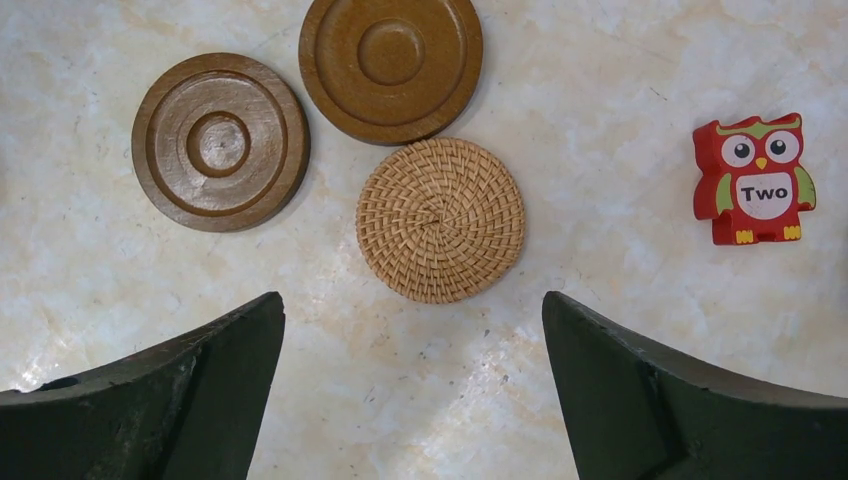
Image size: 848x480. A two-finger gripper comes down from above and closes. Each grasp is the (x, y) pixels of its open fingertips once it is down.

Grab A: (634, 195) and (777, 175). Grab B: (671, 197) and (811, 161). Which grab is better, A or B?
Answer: B

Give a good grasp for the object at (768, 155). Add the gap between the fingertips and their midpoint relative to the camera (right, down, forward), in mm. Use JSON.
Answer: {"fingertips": [[677, 188], [813, 177]], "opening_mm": 76, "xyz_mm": [185, -34, 247]}

